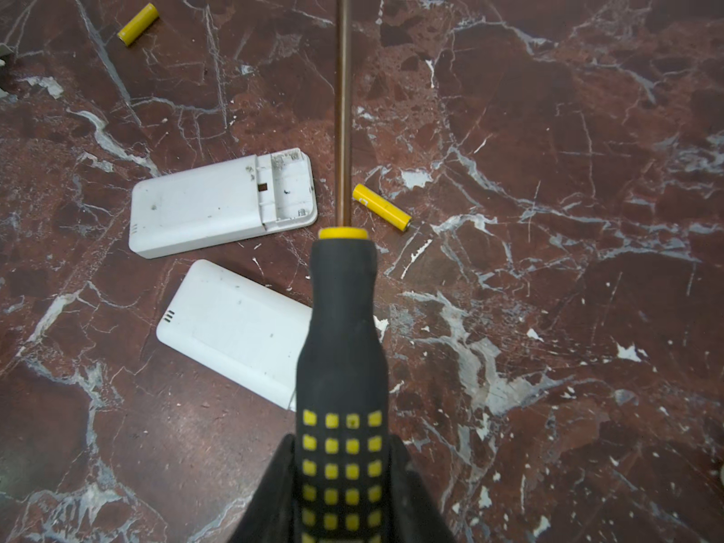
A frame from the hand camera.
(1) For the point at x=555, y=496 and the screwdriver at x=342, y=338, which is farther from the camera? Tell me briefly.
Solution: the point at x=555, y=496
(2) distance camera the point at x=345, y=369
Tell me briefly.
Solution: Roughly 6.8 centimetres from the viewpoint.
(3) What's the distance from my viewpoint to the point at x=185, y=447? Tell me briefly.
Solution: I'd estimate 17.2 centimetres.
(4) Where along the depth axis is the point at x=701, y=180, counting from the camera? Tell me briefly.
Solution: Approximately 21.6 centimetres.
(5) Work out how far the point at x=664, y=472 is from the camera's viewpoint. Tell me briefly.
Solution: 16.8 centimetres, roughly.
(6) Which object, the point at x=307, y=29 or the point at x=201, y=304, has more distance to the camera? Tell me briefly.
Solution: That would be the point at x=307, y=29.
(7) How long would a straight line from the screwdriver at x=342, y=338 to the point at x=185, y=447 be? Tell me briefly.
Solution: I'd say 16.5 centimetres.
